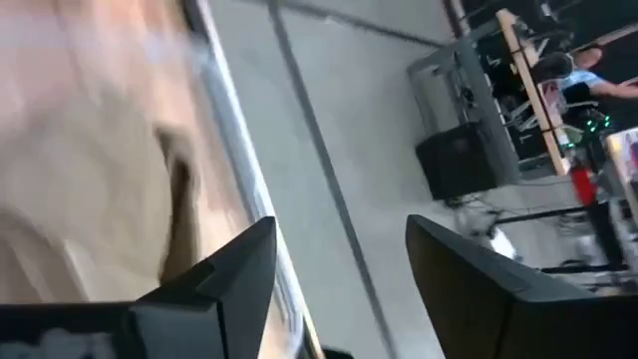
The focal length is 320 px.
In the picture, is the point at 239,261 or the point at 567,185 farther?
the point at 567,185

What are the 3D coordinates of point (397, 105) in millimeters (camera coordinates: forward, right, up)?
(2450, 596, 555)

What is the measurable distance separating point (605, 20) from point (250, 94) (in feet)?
9.740

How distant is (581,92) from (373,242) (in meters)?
2.138

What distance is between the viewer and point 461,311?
0.074 meters

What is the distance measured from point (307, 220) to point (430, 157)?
1189 mm

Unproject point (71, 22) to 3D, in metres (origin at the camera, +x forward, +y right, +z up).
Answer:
(0.327, -0.251, 0.159)

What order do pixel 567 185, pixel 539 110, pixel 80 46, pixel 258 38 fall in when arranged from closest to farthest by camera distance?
pixel 80 46 < pixel 258 38 < pixel 539 110 < pixel 567 185

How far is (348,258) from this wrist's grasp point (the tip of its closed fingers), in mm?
1617

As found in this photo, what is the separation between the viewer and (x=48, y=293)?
0.252 meters

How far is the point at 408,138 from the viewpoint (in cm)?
241.9

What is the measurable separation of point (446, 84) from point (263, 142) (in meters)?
1.828

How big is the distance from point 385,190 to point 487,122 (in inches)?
33.47

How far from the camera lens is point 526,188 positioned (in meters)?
3.099

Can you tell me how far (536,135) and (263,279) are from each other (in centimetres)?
259.6

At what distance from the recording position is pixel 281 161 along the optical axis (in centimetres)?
154.1

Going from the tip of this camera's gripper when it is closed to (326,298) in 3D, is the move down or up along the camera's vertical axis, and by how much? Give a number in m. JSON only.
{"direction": "down", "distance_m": 0.535}

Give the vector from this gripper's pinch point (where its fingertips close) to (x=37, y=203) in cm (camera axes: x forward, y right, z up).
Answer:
(14.3, -23.1, -0.1)

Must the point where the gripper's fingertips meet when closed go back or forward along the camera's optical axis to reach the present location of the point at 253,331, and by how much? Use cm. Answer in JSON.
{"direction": "back", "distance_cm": 2.9}

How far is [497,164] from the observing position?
2.041 metres

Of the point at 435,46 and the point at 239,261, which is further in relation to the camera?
the point at 435,46

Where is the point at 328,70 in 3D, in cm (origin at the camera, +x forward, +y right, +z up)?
(198.9, 6.3, 66.4)

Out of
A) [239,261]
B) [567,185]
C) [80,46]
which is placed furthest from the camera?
[567,185]

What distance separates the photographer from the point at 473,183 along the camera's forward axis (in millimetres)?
2112

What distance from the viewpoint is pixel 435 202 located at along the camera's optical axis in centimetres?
242.1

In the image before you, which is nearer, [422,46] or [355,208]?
[355,208]

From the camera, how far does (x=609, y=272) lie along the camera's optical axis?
234.0cm
